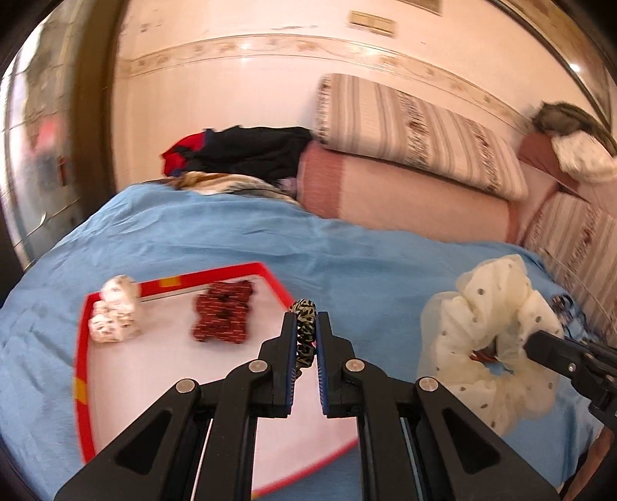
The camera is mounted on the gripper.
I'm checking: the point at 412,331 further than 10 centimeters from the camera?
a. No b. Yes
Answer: b
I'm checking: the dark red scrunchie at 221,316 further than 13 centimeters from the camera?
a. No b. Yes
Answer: b
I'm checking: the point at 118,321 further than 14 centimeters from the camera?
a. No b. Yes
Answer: b
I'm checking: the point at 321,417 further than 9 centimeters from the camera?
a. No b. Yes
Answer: b
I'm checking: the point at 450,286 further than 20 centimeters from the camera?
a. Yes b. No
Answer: a
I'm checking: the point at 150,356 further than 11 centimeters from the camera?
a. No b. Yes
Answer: b
